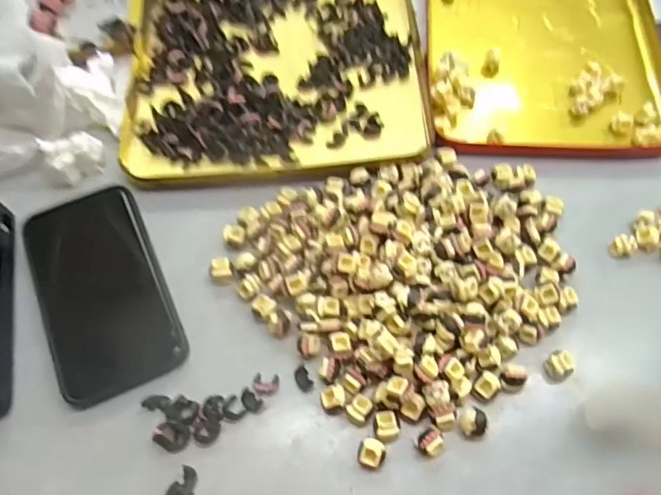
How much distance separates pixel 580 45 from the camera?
46.5cm

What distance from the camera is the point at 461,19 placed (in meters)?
0.488

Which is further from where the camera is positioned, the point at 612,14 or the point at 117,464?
the point at 612,14

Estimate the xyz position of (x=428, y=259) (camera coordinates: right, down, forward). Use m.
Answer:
(0.066, 0.009, 0.335)

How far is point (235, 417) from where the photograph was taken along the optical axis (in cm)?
31.2

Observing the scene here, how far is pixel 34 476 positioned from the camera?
30.6 centimetres

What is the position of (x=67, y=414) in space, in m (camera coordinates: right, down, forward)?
(-0.160, 0.104, 0.319)

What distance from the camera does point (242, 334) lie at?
1.124ft

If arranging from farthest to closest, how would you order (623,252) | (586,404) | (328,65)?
1. (328,65)
2. (623,252)
3. (586,404)

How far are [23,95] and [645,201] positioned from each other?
477mm

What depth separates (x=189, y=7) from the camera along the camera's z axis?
0.499 m

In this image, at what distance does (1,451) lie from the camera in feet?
1.028

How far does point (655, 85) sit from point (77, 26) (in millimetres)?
516

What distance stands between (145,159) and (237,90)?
93 mm

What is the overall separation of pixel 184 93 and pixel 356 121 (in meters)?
0.149

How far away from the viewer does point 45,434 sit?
316 mm

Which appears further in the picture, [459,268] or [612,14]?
[612,14]

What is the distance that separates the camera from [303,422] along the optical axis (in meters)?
0.309

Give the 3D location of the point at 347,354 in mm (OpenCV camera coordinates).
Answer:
(11, 67, 313)

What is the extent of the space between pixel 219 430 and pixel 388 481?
10.7 centimetres

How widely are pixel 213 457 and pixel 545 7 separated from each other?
486 millimetres

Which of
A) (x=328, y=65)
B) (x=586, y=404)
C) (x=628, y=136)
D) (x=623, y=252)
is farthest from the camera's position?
(x=328, y=65)

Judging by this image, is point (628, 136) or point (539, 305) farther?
point (628, 136)
